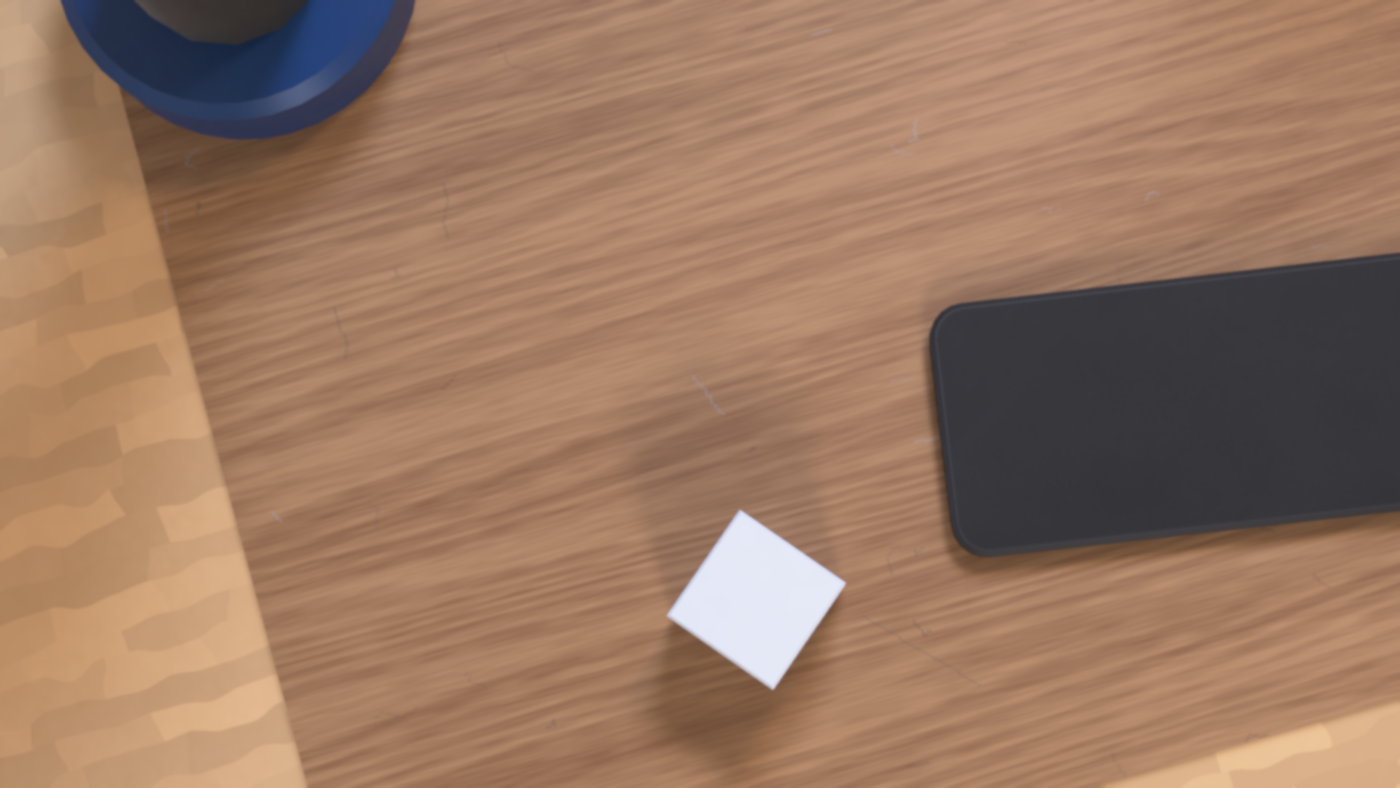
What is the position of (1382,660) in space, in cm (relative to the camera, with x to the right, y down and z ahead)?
(18.7, 7.3, 75.0)

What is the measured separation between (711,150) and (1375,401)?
19.6cm

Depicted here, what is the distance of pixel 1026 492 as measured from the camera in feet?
2.460

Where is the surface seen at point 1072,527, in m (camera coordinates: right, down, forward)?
(0.102, 0.036, 0.748)

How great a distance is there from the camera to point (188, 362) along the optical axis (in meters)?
0.772

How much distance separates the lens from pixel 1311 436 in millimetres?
748

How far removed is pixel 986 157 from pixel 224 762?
0.888ft

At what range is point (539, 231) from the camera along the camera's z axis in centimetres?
77.0

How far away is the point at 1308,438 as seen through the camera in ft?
2.455

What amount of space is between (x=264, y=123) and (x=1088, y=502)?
248 millimetres

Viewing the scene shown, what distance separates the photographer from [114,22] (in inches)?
29.33

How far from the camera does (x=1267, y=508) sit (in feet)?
2.450

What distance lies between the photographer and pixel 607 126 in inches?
30.41

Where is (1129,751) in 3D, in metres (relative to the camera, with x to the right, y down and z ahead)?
(0.117, 0.098, 0.750)

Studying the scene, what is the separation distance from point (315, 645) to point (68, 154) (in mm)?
157

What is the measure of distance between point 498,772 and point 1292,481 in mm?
232

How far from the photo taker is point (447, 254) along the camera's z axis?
30.35 inches

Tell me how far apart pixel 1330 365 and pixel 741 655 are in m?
0.181
